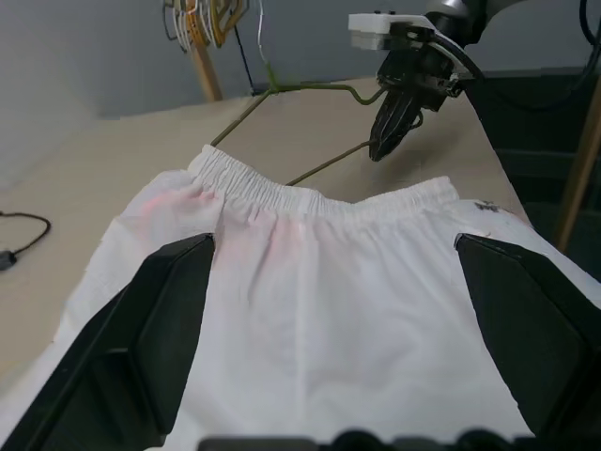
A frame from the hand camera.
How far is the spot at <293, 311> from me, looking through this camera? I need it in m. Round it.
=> 0.27 meters from the camera.
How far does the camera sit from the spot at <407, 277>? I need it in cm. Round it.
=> The depth is 28 centimeters.
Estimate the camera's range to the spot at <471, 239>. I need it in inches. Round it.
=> I'd estimate 4 inches.
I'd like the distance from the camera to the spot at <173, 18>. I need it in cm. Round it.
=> Roughly 61 centimeters.
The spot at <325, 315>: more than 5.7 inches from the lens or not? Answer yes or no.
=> yes
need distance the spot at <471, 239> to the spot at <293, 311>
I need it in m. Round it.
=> Straight line: 0.19 meters.
